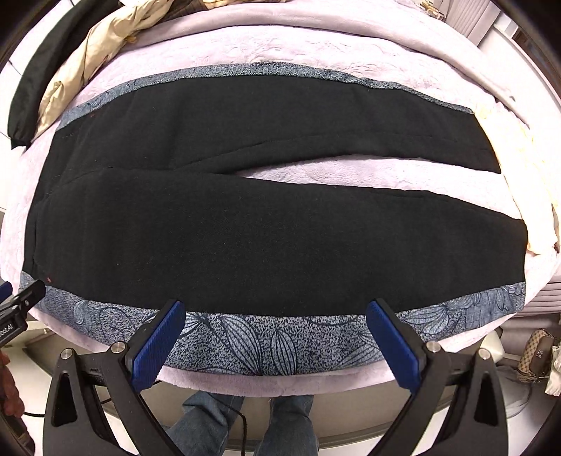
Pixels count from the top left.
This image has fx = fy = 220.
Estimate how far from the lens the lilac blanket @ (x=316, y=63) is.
Somewhere near 9.7 in.

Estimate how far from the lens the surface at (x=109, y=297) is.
Somewhere near 5.8 in.

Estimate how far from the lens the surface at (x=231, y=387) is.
Somewhere near 6.3 in.

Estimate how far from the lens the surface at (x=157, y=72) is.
Somewhere near 9.5 in.

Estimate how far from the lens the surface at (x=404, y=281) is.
Somewhere near 6.2 in.

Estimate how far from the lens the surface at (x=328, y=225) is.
Somewhere near 6.3 in.

